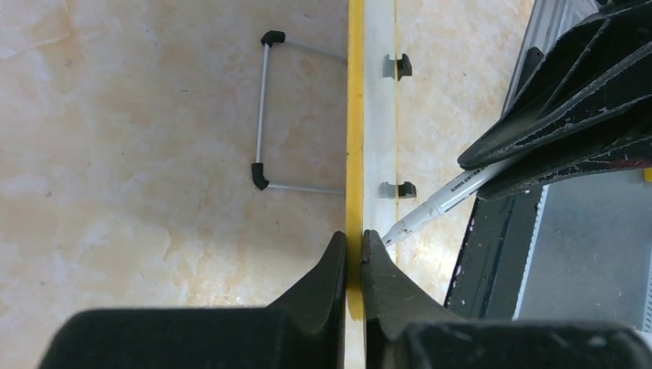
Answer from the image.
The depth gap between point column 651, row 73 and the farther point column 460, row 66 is 41 cm.
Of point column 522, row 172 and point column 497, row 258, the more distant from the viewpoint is point column 497, row 258.
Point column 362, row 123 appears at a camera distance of 15 cm.
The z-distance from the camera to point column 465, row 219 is 50 cm.
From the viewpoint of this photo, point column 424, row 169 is 47 cm away.
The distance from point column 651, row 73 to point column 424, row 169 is 36 cm.
